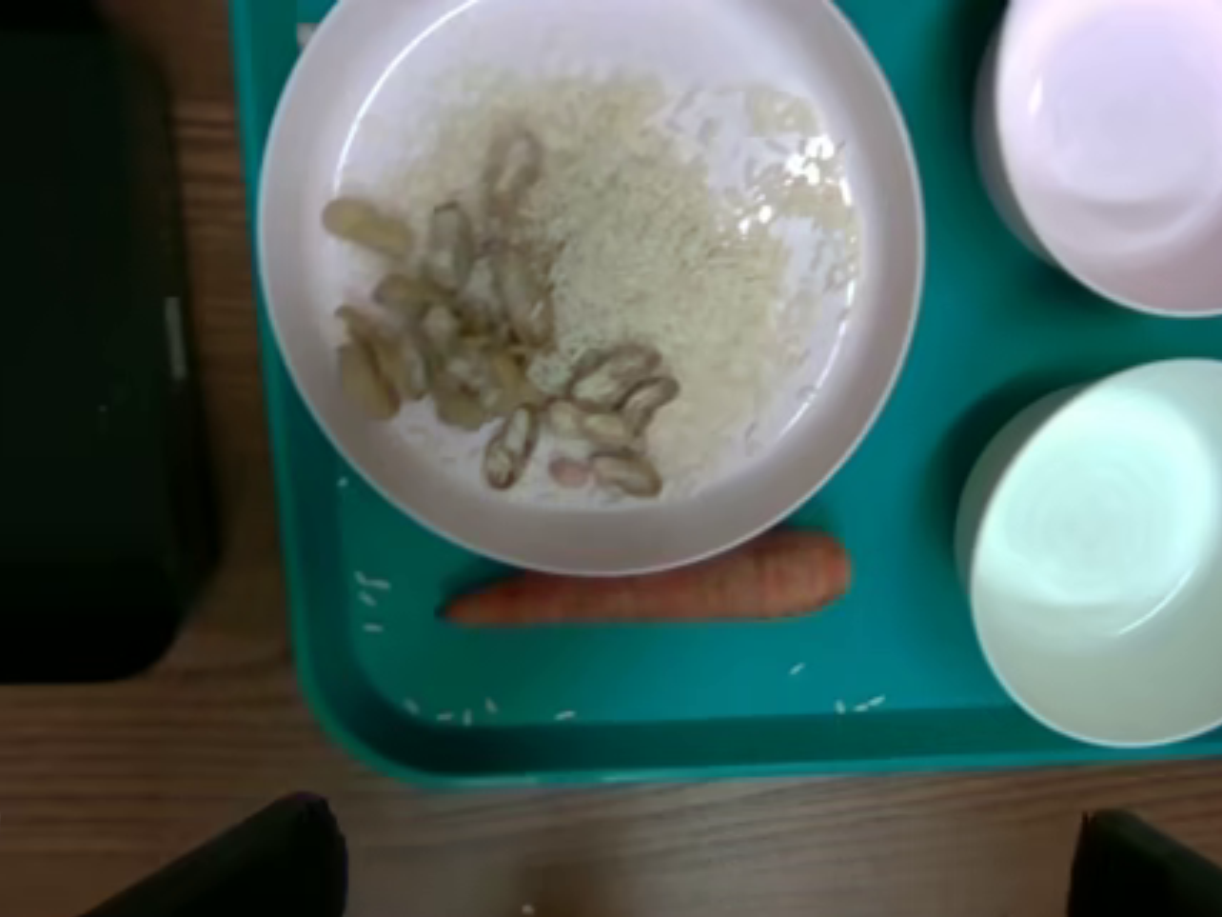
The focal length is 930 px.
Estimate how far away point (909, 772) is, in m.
0.34
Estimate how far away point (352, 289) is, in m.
0.27
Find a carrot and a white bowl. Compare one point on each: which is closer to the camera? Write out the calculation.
Carrot: at (780, 575), depth: about 28.7 cm
White bowl: at (1154, 527), depth: about 31.9 cm
Comparison: 28.7 < 31.9
Closer: carrot
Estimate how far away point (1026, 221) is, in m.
0.25
